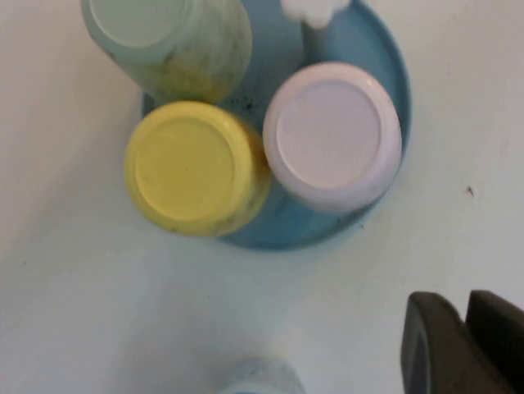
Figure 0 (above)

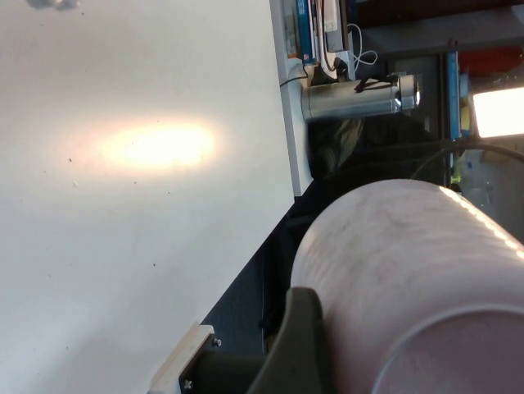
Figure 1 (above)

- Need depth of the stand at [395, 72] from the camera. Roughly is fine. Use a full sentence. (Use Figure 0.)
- The scene depth at the stand at [395, 72] is 13 inches.
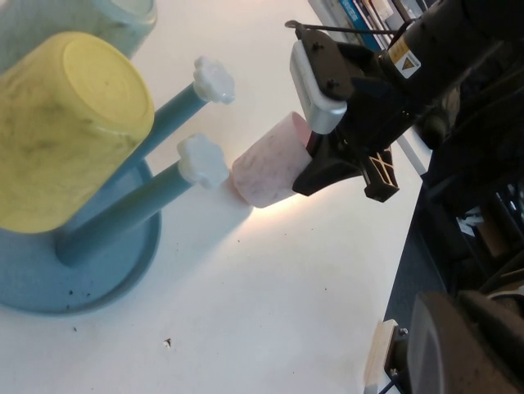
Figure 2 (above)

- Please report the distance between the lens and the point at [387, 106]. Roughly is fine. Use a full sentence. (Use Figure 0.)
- The point at [387, 106] lies at roughly 8 inches from the camera.
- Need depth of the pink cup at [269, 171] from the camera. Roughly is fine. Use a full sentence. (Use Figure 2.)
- The pink cup at [269, 171] lies at roughly 18 inches from the camera.
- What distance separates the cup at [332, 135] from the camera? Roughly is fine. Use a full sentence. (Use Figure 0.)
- The cup at [332, 135] is at a depth of 8 inches.
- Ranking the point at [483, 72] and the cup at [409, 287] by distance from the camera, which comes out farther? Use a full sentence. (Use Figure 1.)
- Between the point at [483, 72] and the cup at [409, 287], the object deeper in the scene is the point at [483, 72].
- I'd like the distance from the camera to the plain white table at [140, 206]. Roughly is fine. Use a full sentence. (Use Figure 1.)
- Along the camera's viewing axis, the plain white table at [140, 206] is 17 inches out.
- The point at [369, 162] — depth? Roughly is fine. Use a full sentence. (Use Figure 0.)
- The range from the camera to the point at [369, 162] is 8 inches.
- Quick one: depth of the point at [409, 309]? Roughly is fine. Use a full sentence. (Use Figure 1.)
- Seen from the camera, the point at [409, 309] lies at a depth of 4 inches.
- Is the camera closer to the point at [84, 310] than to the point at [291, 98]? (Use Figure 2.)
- Yes
